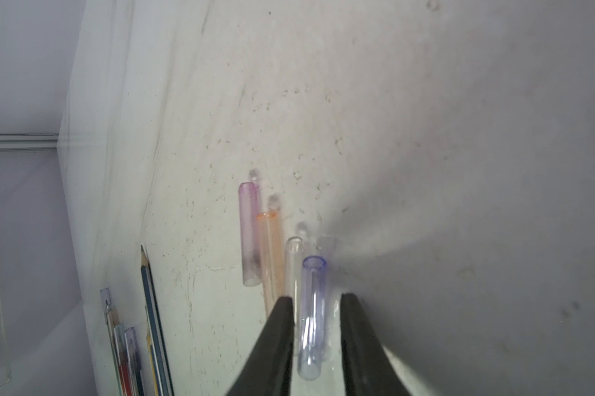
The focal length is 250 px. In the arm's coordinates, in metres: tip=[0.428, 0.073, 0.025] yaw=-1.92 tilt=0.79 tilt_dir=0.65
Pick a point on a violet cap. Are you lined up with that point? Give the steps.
Violet cap: at (309, 339)
Going straight down, the gripper lands at: (330, 298)
Error right in the picture ≈ -0.008 m
Error up in the picture ≈ -0.019 m
Picture right, in the arm's axes = (cos(yaw), sin(yaw)) = (cos(-1.92), sin(-1.92)) = (-0.342, -0.940)
Picture up, in the arm's axes = (-sin(yaw), cos(yaw)) = (0.940, -0.342)
Move = error right × picture right + error up × picture up = -0.008 × (-0.342, -0.940) + (-0.019) × (0.940, -0.342) = (-0.015, 0.014) m
Target = tip + move = (0.428, 0.073) + (-0.015, 0.014) = (0.413, 0.087) m
Length of the move = √((-0.015)² + 0.014²) = 0.021 m
Lined up (within 0.02 m)? 0.021 ≥ 0.02, so no
